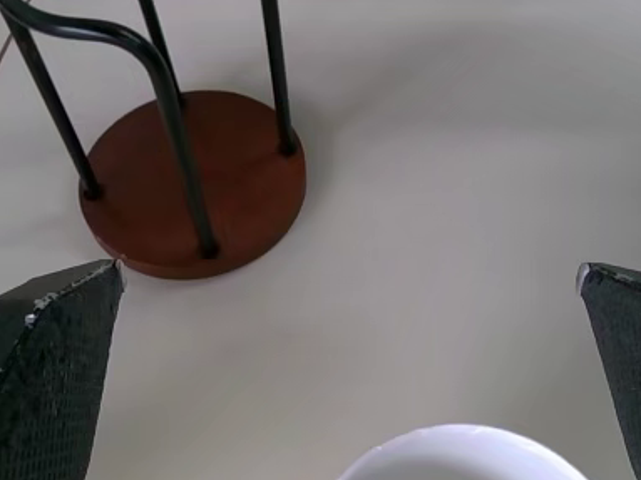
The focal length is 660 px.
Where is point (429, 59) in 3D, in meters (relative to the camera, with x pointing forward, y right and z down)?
(0.333, 0.054, -0.091)

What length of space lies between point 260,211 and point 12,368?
21.2 centimetres

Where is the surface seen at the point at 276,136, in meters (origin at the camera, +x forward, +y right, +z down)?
(0.297, -0.020, -0.047)

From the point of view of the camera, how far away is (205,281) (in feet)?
0.881

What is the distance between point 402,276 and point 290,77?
0.121 meters

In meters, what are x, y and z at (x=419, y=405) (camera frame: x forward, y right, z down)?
(0.237, 0.035, 0.059)

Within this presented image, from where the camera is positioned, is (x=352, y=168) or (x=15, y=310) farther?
(x=352, y=168)

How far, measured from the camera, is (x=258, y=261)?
273mm

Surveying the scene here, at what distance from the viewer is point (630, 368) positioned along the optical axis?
0.294 ft

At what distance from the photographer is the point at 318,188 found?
0.292 m

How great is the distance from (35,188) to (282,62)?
131 mm

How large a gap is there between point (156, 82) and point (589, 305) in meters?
0.138

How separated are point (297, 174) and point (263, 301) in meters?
0.059

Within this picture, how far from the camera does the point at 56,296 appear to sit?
7.6cm

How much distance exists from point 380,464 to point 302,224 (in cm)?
14.3

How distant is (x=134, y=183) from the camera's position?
0.284m

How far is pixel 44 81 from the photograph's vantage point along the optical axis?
0.216 metres

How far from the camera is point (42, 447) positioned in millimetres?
70

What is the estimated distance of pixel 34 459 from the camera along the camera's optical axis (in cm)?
6.8
